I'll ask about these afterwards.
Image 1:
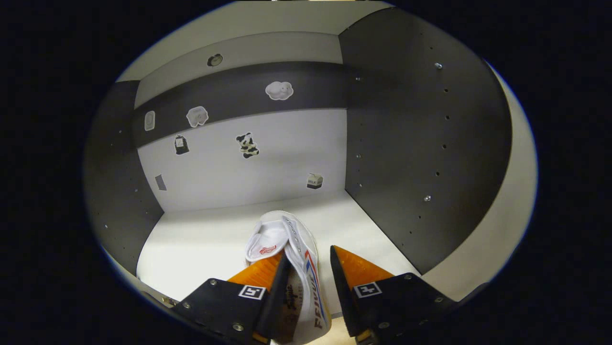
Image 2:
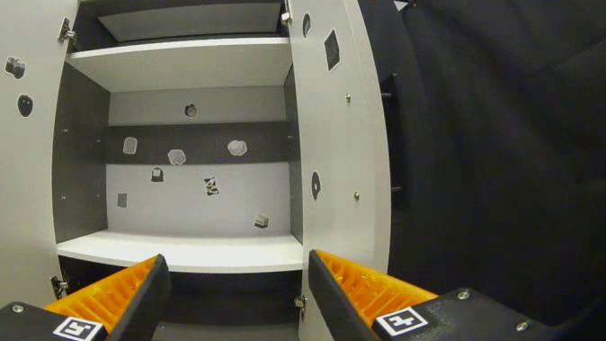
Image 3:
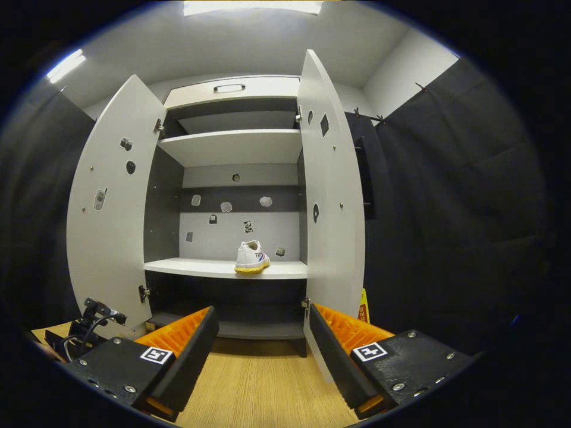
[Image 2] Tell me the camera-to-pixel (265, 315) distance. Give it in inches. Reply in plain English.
The distance between the lens and pixel (265, 315) is 23.1 inches.
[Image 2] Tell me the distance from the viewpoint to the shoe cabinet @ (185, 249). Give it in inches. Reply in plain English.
The camera sees the shoe cabinet @ (185, 249) at a depth of 22.0 inches.
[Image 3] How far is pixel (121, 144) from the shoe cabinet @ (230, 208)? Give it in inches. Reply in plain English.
As the crow flies, pixel (121, 144) to the shoe cabinet @ (230, 208) is 20.4 inches.
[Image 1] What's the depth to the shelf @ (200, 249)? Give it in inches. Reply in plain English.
The depth of the shelf @ (200, 249) is 7.9 inches.
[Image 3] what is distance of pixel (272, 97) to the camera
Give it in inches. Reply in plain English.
The estimated depth of pixel (272, 97) from the camera is 22.4 inches.
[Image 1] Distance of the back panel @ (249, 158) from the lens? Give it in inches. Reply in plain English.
Looking through the camera, the back panel @ (249, 158) is about 11.3 inches away.
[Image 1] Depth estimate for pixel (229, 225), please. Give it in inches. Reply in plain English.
The camera is separated from pixel (229, 225) by 10.7 inches.
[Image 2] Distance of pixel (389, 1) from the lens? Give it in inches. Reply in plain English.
Pixel (389, 1) sits 42.2 inches from the camera.
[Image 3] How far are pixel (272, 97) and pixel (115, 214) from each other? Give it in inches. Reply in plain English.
The straight-line distance between pixel (272, 97) and pixel (115, 214) is 25.7 inches.
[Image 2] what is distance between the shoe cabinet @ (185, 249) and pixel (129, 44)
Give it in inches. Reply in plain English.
From the shoe cabinet @ (185, 249) to pixel (129, 44) it is 27.2 inches.
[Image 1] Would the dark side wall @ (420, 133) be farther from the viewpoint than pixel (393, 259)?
no
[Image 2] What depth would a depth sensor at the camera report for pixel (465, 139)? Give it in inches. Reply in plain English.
The depth of pixel (465, 139) is 35.5 inches.
